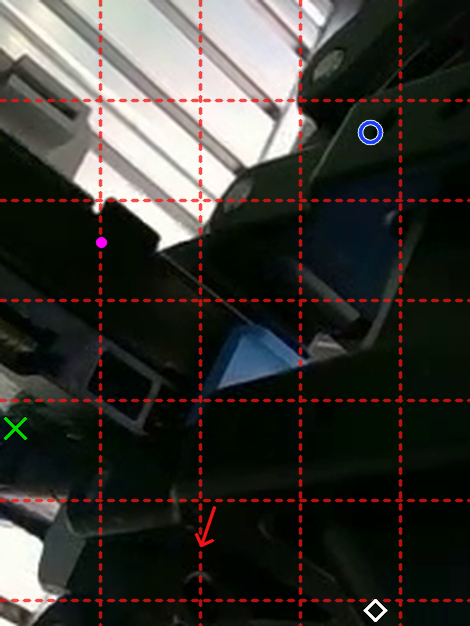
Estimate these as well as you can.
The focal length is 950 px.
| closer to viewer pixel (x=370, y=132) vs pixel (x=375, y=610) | Pixel (x=375, y=610) |
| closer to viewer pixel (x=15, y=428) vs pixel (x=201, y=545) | Pixel (x=201, y=545) |
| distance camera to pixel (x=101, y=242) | 11.5 centimetres |
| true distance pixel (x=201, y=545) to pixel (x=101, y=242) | 3.8 centimetres |
